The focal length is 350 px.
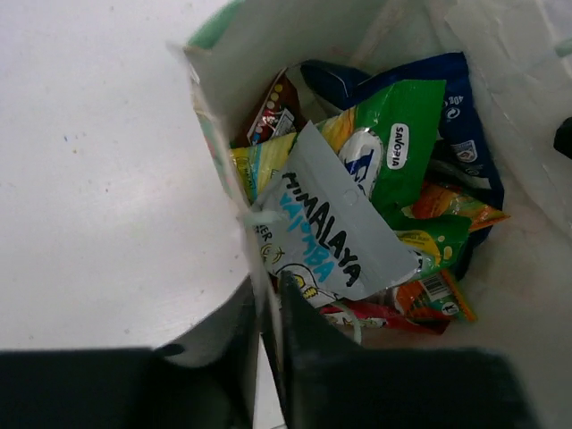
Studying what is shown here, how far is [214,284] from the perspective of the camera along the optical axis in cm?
35.7

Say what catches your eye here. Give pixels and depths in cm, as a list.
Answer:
- green packet (398, 147): 17.4 cm
- silvery packet (331, 234): 18.0 cm
- blue packet (465, 134): 19.2 cm

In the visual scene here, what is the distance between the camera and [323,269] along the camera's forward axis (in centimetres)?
18.3

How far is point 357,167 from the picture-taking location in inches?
6.76

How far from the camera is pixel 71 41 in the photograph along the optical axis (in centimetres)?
33.7

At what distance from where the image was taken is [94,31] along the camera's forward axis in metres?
0.338

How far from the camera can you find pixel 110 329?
35.2 centimetres

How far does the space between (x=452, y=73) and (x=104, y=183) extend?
12.62 inches

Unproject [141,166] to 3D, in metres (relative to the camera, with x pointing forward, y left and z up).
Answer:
(0.347, 0.150, 0.051)

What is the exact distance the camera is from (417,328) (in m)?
0.226

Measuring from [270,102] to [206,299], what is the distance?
0.725 ft

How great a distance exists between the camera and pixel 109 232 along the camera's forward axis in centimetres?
34.7

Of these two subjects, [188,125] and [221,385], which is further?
[188,125]

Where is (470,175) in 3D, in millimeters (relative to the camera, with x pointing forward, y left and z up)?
(213, -110, 26)

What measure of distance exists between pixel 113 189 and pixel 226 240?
4.87 inches

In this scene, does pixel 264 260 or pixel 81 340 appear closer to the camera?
pixel 264 260

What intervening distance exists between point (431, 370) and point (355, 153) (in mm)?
147

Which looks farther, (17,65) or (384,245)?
(17,65)
